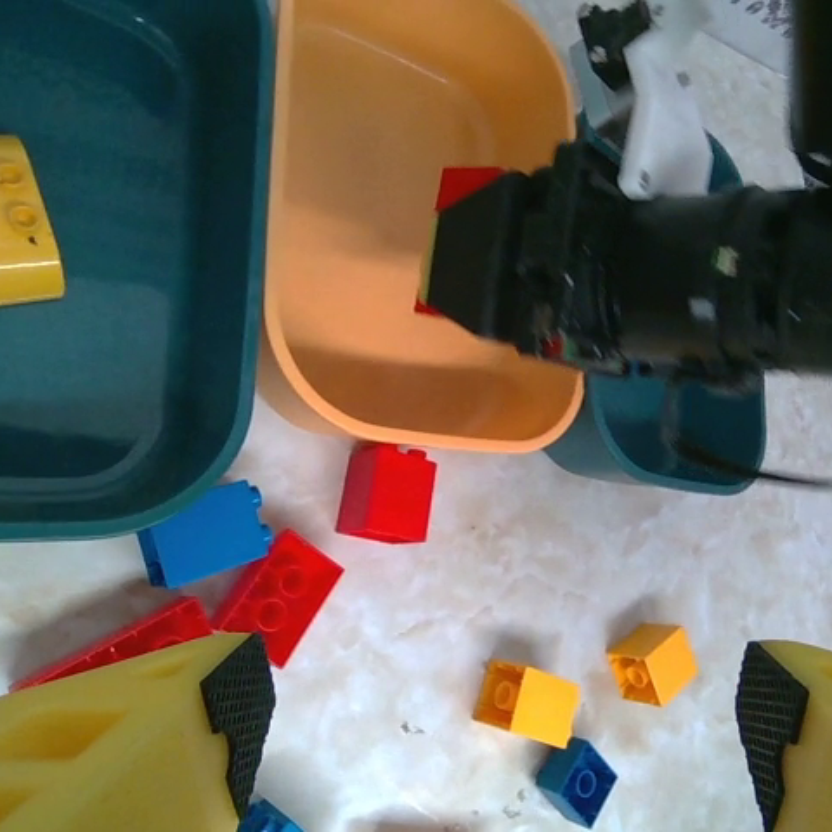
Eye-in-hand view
Operator: Suppose someone pokes the small blue brick at (217,536) so it slides left in the picture; does it go toward the centre or away from the centre of the frame?
Robot: Away from the centre
Operator: From the wrist camera's view, on which side of the gripper, right or left, could another object sit while sharing the yellow brick at (652,663)'s side?
Robot: Right
Operator: If rows were numbered upward starting from the bottom edge, which of the yellow brick at (652,663) or the small blue brick at (217,536) would be in a higher-numbered row?
Robot: The small blue brick
Operator: Suppose we store range-from-camera for the yellow brick at (652,663) and the small blue brick at (217,536). Which gets the minimum of the two ranges, the small blue brick at (217,536) or the yellow brick at (652,663)?
Robot: The small blue brick
Operator: Sorting detections by x ascending, would the small blue brick at (217,536) come before or after an object sitting exactly at the image centre?
Robot: Before
Operator: Suppose we store range-from-camera for the yellow brick at (652,663) and the small blue brick at (217,536). Which gets the minimum of the two ranges, the yellow brick at (652,663) or the small blue brick at (217,536)?
Robot: The small blue brick
